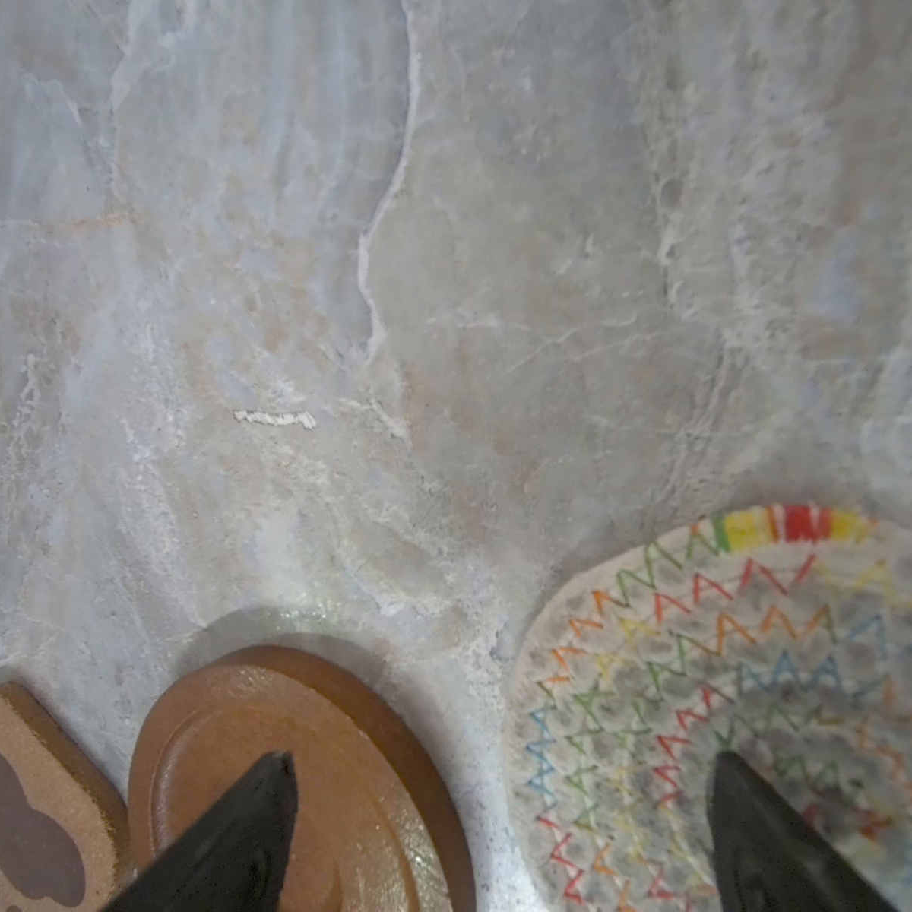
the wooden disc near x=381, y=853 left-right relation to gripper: left
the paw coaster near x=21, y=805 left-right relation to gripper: left
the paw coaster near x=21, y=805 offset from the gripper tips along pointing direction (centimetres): 6.0
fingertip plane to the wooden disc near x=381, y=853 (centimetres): 1.5
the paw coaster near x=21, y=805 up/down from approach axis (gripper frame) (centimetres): down 9.4
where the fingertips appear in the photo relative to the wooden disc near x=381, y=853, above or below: above
